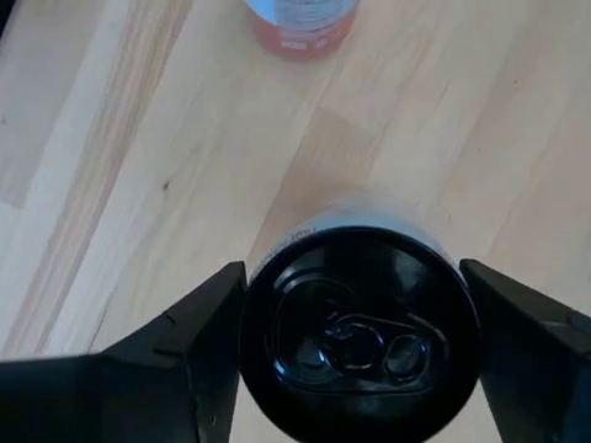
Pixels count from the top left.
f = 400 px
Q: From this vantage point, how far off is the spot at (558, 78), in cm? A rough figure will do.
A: roughly 25 cm
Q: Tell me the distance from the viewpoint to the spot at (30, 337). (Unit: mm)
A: roughly 270 mm
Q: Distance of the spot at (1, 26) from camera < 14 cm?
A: nope
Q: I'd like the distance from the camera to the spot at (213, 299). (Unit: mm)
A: roughly 84 mm
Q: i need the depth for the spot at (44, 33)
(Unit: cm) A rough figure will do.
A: roughly 25 cm
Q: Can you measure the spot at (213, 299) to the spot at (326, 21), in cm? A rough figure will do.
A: roughly 15 cm
